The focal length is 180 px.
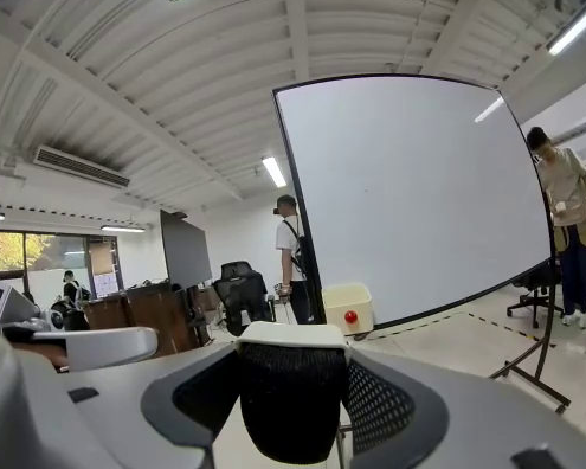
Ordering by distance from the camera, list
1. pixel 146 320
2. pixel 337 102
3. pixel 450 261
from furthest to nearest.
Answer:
1. pixel 146 320
2. pixel 337 102
3. pixel 450 261

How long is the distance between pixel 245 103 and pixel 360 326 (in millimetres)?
2504

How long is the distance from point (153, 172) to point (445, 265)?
11.863 ft

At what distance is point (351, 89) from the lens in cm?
56.0

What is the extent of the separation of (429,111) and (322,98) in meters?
0.409

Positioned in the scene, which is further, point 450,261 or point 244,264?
point 244,264

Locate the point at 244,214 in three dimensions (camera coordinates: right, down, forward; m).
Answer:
(-1.088, -0.448, 3.944)

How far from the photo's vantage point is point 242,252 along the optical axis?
151.65 inches

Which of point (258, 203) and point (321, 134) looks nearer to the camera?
point (321, 134)

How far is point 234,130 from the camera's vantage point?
2310mm

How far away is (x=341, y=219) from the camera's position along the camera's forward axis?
1.708ft

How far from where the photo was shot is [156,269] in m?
3.610

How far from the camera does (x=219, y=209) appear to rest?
13.109 feet

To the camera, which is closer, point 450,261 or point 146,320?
point 450,261

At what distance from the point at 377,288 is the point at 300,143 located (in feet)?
1.682

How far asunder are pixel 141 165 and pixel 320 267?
3.134 meters

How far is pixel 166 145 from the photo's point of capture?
1885mm

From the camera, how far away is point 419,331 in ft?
5.475

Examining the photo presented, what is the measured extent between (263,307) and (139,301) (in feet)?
4.258

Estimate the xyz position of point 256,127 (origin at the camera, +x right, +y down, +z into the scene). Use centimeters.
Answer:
(-52.2, -155.9, 238.9)

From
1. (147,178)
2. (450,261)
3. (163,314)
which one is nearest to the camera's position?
(450,261)

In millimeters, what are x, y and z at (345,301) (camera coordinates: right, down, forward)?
(130, 165, 415)

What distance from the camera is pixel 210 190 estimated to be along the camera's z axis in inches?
141.82
